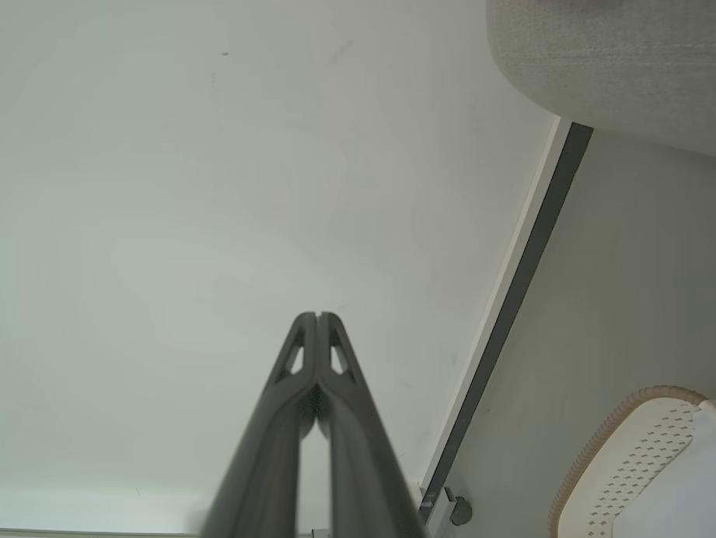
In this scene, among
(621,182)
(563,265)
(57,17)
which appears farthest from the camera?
(563,265)

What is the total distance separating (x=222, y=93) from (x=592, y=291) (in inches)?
25.89

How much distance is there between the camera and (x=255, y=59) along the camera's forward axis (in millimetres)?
549

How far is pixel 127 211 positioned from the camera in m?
0.614

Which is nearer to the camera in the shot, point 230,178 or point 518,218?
point 230,178

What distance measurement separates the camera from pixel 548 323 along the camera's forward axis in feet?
2.441

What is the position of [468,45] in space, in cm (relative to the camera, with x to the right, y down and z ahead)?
(15.7, -32.3, 58.8)

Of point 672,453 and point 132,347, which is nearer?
point 672,453

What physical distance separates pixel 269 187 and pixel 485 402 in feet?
2.282

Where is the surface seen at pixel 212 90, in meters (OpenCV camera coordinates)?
(-0.214, -0.261, 0.557)

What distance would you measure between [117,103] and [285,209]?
291mm

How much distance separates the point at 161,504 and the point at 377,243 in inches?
38.14

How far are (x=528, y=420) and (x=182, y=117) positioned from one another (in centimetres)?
82.8

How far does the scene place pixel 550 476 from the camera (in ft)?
2.256

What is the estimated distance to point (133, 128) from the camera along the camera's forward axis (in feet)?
1.843

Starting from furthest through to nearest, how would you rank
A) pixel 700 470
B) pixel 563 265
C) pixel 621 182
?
pixel 563 265
pixel 621 182
pixel 700 470

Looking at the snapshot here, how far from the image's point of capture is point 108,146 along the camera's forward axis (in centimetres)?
56.6

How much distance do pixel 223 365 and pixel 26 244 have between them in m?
0.423

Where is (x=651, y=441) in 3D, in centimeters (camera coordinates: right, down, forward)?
(32.9, 19.4, 43.1)

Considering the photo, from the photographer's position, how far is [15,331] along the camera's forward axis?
2.219 ft

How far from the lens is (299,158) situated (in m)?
0.621

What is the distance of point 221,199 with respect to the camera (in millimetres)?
630

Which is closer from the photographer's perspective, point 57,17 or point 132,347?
point 57,17
